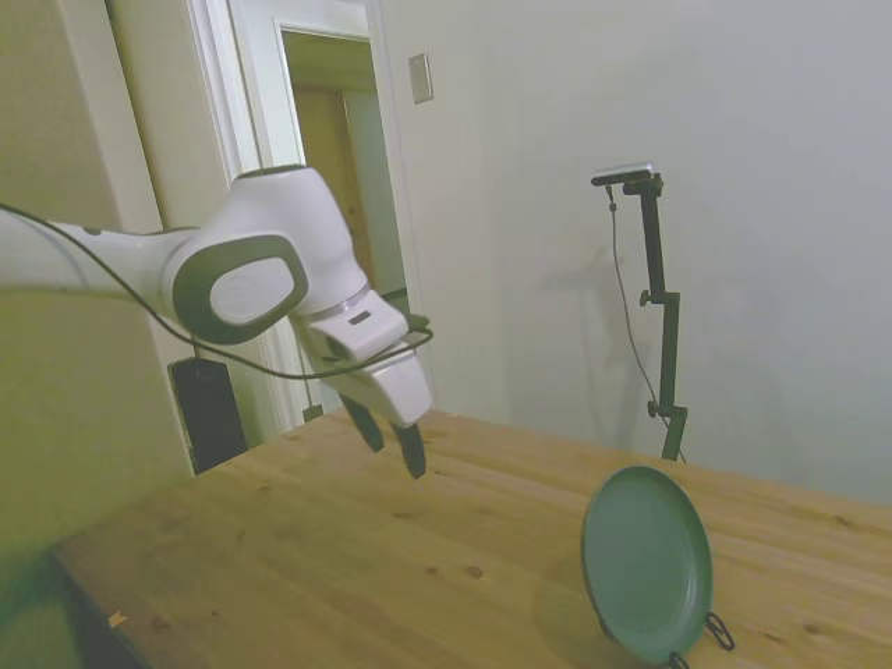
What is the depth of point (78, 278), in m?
0.483
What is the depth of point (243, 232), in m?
0.469
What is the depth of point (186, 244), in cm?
49.5
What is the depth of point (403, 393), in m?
0.524
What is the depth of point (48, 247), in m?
0.460
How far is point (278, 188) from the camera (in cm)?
47.9
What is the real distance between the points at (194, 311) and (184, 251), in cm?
6.3
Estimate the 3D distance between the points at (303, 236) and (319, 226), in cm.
1.8
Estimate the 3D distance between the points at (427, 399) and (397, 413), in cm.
3.3
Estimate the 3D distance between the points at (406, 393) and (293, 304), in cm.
13.4
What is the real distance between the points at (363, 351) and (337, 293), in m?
0.066
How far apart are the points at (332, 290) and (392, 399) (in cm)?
11.9
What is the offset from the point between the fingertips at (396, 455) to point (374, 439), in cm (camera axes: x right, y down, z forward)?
-3.0, -1.4, 2.5
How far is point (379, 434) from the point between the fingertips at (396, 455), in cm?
4.2
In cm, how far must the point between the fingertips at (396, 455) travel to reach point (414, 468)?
4.9
